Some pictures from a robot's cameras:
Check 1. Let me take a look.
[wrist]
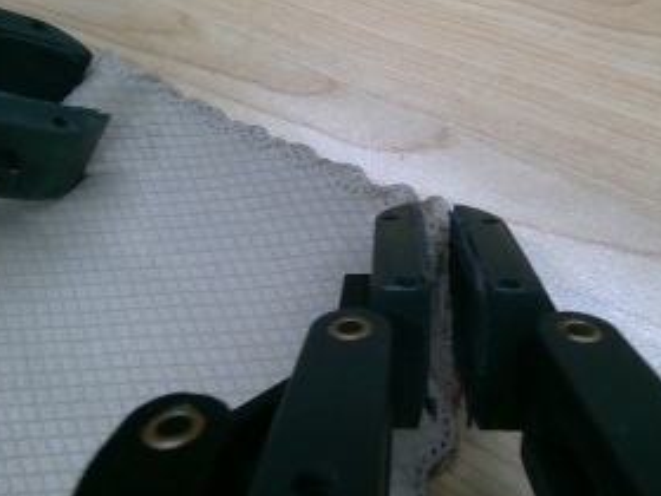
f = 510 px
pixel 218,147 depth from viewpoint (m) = 0.119
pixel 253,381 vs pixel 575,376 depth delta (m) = 0.038
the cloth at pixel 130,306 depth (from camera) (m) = 0.106
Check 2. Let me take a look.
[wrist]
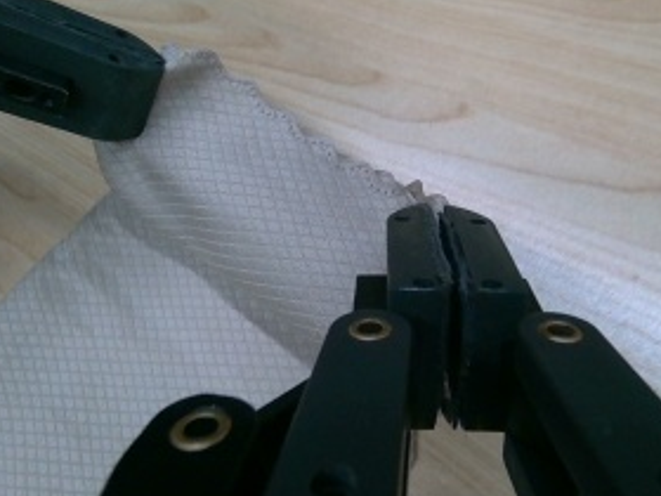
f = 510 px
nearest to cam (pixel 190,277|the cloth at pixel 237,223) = cloth at pixel 237,223
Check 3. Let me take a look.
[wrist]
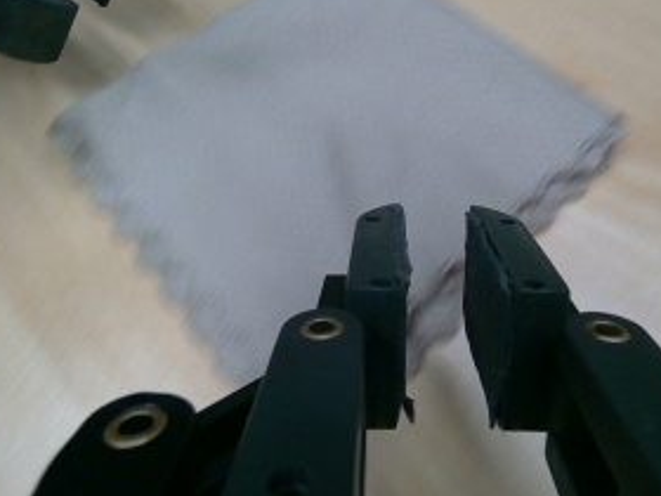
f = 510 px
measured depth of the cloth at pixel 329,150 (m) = 0.161
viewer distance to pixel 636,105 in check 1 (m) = 0.118
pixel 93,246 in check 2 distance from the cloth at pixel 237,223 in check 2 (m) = 0.069
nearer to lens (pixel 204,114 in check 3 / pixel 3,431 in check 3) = pixel 3,431 in check 3
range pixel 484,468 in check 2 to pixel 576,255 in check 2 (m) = 0.058
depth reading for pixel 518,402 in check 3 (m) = 0.074
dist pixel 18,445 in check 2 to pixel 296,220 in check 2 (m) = 0.104
